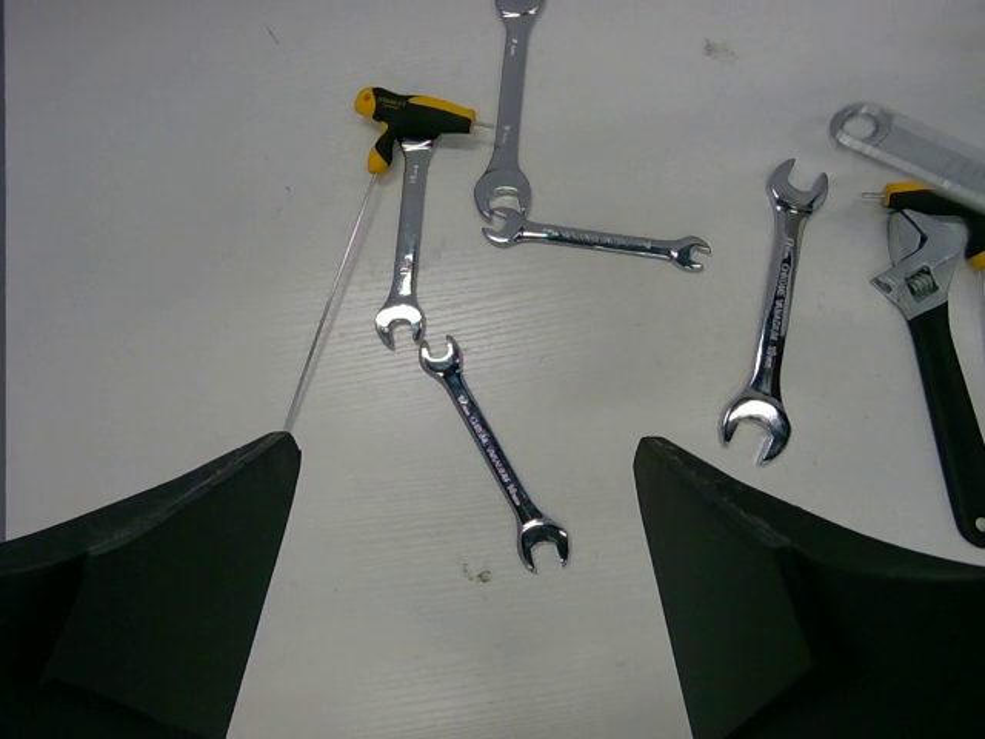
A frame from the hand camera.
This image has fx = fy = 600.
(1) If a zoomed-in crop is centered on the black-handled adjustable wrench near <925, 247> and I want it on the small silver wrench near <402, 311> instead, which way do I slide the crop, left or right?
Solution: Left.
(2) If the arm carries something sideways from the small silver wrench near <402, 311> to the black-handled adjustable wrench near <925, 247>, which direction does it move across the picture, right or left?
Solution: Right.
